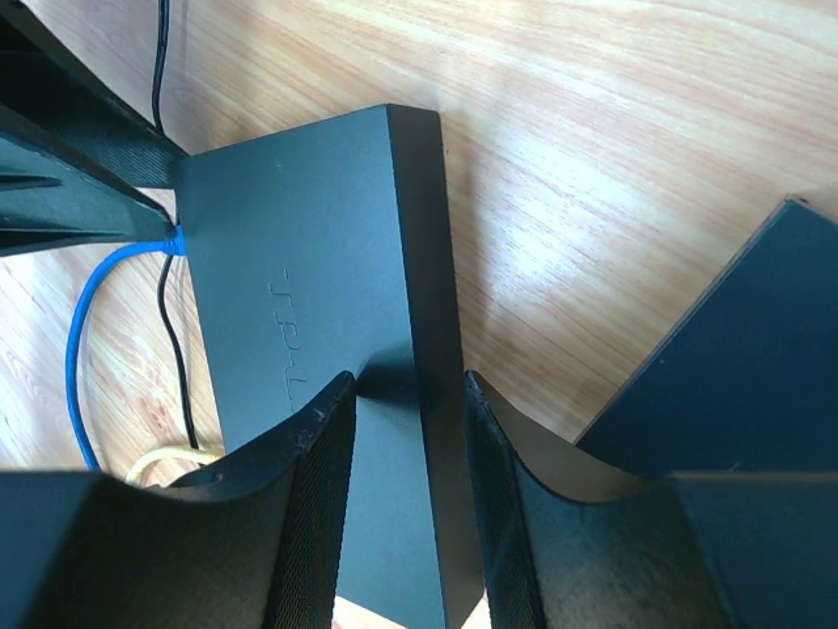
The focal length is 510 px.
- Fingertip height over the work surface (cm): 1.8
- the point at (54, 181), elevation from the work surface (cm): 5.9
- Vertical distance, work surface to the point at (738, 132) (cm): 0.0
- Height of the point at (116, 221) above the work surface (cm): 4.4
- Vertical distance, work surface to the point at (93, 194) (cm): 5.0
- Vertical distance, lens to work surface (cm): 13.2
